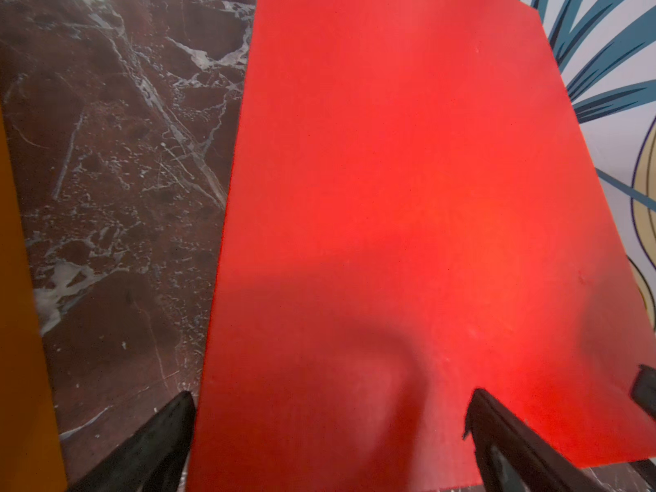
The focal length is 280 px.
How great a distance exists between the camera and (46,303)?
0.560 ft

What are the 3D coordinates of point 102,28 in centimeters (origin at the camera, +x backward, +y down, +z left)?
(-23.4, -17.2, 19.0)

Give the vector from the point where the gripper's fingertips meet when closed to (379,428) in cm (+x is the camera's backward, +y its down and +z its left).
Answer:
(-0.1, 1.0, -1.6)

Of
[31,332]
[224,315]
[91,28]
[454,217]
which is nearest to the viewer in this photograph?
[224,315]

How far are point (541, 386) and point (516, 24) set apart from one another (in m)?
0.231

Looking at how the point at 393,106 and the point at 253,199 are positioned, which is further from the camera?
the point at 393,106

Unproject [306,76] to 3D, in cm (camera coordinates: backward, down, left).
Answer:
(-13.6, -7.8, 1.1)

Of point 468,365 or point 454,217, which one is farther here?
point 454,217

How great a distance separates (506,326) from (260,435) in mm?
109

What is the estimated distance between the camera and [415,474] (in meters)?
0.093

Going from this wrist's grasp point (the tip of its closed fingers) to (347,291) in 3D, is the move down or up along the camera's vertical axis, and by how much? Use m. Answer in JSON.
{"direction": "up", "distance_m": 0.033}

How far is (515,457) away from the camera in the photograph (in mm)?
71

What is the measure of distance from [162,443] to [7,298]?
0.152m

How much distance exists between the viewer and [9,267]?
159mm

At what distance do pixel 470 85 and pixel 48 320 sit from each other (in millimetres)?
289

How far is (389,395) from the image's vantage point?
0.331 ft

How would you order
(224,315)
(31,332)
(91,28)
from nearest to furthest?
(224,315)
(31,332)
(91,28)

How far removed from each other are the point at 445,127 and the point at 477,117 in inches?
1.04

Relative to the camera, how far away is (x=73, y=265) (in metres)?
0.181

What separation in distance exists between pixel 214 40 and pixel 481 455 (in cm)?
35.1

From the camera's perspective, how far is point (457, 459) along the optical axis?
9.7cm

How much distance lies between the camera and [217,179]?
0.233m

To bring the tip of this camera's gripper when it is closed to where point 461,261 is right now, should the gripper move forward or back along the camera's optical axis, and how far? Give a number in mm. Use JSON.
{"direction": "forward", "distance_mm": 31}

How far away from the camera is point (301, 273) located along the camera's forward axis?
0.106 m

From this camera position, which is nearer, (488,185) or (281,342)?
(281,342)

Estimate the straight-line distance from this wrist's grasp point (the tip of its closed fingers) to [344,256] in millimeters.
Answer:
50

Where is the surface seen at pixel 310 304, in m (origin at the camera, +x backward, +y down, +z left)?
(-0.103, 0.021, 0.007)
